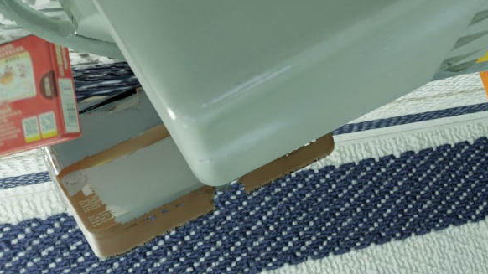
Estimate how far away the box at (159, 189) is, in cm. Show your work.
Edge pixels: (91, 249), (332, 133)
Actual size ≈ 21.0 cm
Size in the image = √((332 − 91)² + (249 − 133)²) = 267 px
Focal length ≈ 770 px
Distance from the camera = focal length × actual size ÷ size in the image = 770 × 21.0 ÷ 267 = 60.6 cm
